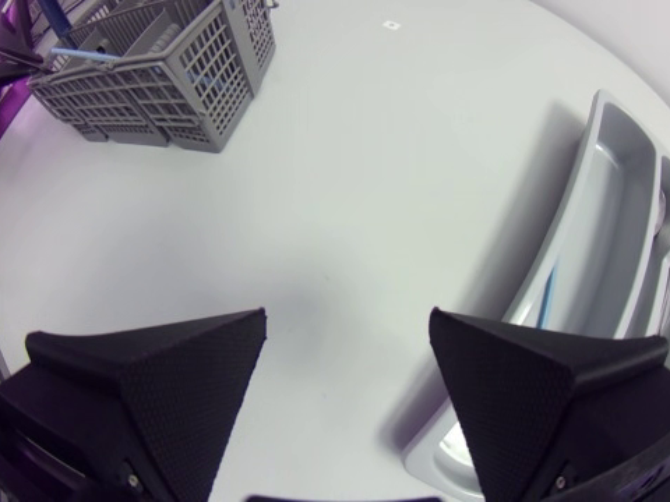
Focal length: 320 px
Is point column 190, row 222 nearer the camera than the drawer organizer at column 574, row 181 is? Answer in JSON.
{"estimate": false}
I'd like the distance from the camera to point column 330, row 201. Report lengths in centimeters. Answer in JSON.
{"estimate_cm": 23}
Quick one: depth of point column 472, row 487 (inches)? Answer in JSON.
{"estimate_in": 6}
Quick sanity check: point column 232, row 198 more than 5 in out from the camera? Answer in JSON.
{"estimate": true}
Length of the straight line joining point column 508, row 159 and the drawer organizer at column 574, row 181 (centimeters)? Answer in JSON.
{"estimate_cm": 7}
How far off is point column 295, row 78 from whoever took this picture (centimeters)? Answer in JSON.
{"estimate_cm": 27}
